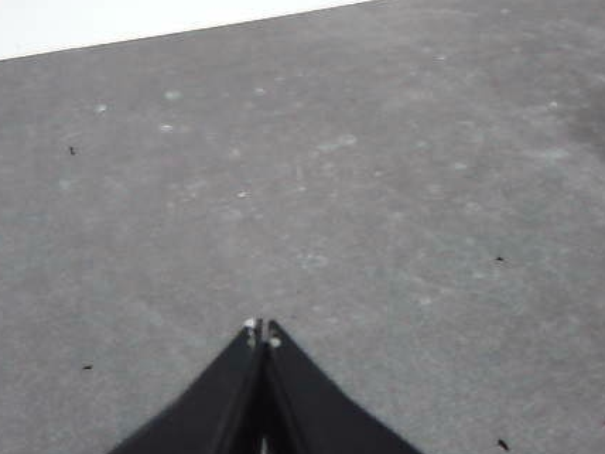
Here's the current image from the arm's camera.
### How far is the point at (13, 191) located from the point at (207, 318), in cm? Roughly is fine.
approx 21 centimeters

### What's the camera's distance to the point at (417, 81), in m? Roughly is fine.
About 0.59 meters.

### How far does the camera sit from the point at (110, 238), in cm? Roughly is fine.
39 centimeters, roughly.

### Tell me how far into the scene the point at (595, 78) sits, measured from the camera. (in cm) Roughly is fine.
It's about 57 centimeters away.

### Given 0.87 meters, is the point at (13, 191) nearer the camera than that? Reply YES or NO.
YES

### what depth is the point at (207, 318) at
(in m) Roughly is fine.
I'd estimate 0.33 meters.

